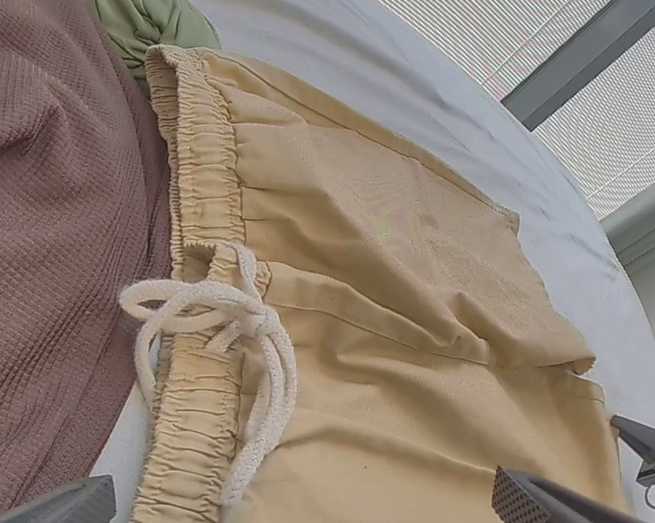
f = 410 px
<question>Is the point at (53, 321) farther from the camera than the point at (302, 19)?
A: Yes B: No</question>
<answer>B</answer>
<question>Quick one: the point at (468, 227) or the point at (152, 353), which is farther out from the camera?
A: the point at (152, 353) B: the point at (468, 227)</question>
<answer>B</answer>
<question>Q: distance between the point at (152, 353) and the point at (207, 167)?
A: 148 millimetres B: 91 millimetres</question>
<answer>B</answer>
